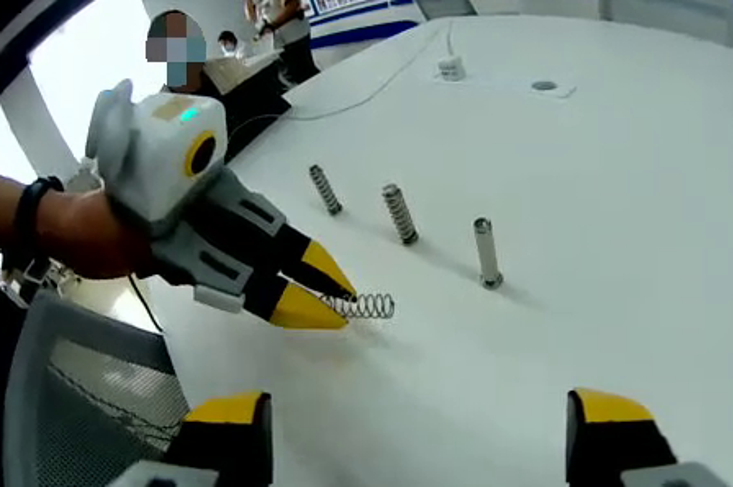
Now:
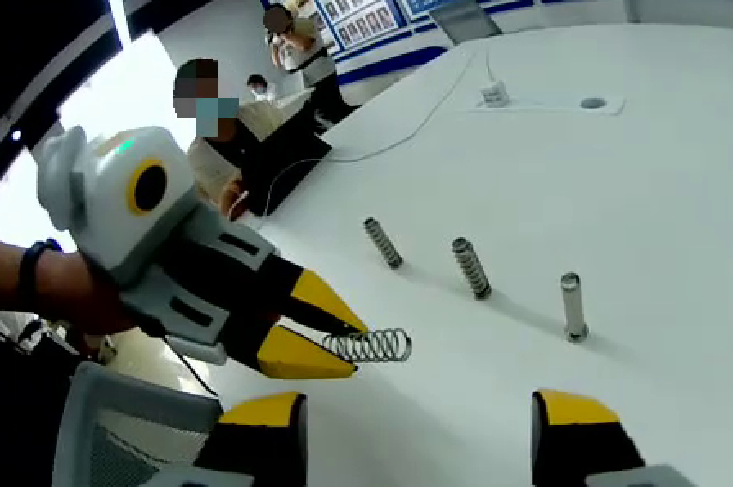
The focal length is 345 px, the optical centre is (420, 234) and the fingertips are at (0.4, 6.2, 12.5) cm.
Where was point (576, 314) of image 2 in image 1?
[490, 261]
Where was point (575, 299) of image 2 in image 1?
[488, 246]
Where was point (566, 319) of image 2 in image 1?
[481, 265]
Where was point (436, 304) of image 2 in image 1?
[368, 249]
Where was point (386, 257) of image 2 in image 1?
[327, 204]
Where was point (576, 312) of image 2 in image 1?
[490, 260]
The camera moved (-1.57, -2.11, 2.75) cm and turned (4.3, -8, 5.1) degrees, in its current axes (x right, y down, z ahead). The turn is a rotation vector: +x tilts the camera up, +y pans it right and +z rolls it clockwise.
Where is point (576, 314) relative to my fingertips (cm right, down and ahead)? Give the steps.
Match in image 1: (490, 261)
Lens distortion: too large to triangulate
Depth ≈ 19.0 cm
Right of the camera ≈ 9.4 cm
Down from the camera ≈ 4.9 cm
From the fingertips = (right, down, depth) - fingertips = (9.4, 4.9, 19.0) - (0.4, 6.2, 12.5) = (9.0, -1.3, 6.5) cm
Is that point where the fingertips would close? no
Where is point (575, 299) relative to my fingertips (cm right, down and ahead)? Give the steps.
Match in image 1: (488, 246)
Lens distortion: too large to triangulate
Depth ≈ 18.1 cm
Right of the camera ≈ 8.8 cm
Down from the camera ≈ 3.7 cm
From the fingertips = (right, down, depth) - fingertips = (8.8, 3.7, 18.1) - (0.4, 6.2, 12.5) = (8.4, -2.5, 5.6) cm
Is that point where the fingertips would close? no
